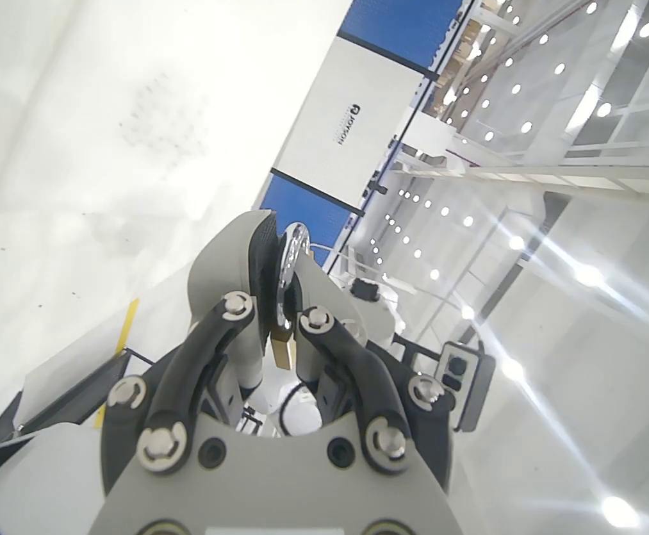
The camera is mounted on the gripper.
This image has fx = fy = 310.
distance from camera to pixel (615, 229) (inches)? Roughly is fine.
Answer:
Relative to the camera, pixel (615, 229) sits at a depth of 266 in.
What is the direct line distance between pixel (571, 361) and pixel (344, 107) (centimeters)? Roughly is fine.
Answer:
The distance separating pixel (571, 361) and pixel (344, 107) is roughly 722 cm.
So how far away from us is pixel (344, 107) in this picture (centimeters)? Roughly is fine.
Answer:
From where the picture was taken, pixel (344, 107) is about 296 cm away.
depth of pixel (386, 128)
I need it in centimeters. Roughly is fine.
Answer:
The camera is separated from pixel (386, 128) by 300 cm.
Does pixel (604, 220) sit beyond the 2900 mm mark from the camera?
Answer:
yep
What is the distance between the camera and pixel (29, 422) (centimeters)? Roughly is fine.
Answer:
Relative to the camera, pixel (29, 422) sits at a depth of 148 cm.
